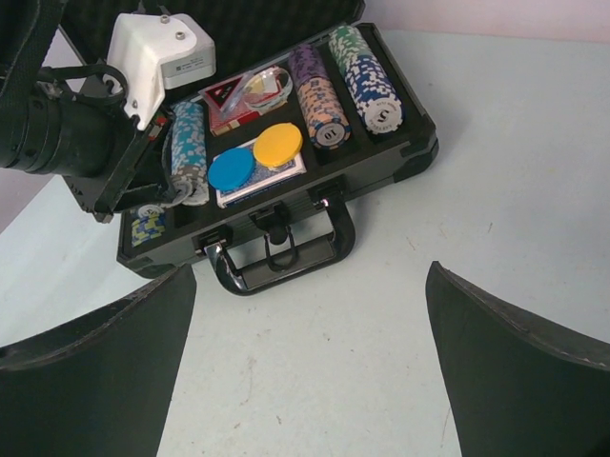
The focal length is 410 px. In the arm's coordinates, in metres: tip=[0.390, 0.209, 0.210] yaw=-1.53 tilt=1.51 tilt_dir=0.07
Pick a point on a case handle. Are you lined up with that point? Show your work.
Case handle: at (246, 280)
Spot straight below the gripper: (406, 397)
Error right in the image ≈ -0.130 m
Error up in the image ≈ 0.108 m
Image right, in the arm's axes = (cos(yaw), sin(yaw)) = (cos(-1.53), sin(-1.53)) = (0.041, -0.999)
Image up, in the arm's axes = (-sin(yaw), cos(yaw)) = (0.999, 0.041)
Move = error right · image right + error up · image up = -0.130 · (0.041, -0.999) + 0.108 · (0.999, 0.041) = (0.103, 0.134) m
Target = tip + move = (0.390, 0.209) + (0.103, 0.134) = (0.493, 0.343) m
Length of the move = √(0.103² + 0.134²) = 0.169 m
Lined up (within 0.02 m)? 0.169 ≥ 0.02, so no
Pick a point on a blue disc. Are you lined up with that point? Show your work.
Blue disc: at (233, 166)
Spot straight below the gripper: (406, 397)
Error right in the image ≈ -0.130 m
Error up in the image ≈ 0.210 m
Image right, in the arm's axes = (cos(yaw), sin(yaw)) = (cos(-1.53), sin(-1.53)) = (0.041, -0.999)
Image up, in the arm's axes = (-sin(yaw), cos(yaw)) = (0.999, 0.041)
Move = error right · image right + error up · image up = -0.130 · (0.041, -0.999) + 0.210 · (0.999, 0.041) = (0.204, 0.138) m
Target = tip + move = (0.390, 0.209) + (0.204, 0.138) = (0.594, 0.347) m
Length of the move = √(0.204² + 0.138²) = 0.246 m
Lined up (within 0.02 m)? 0.246 ≥ 0.02, so no
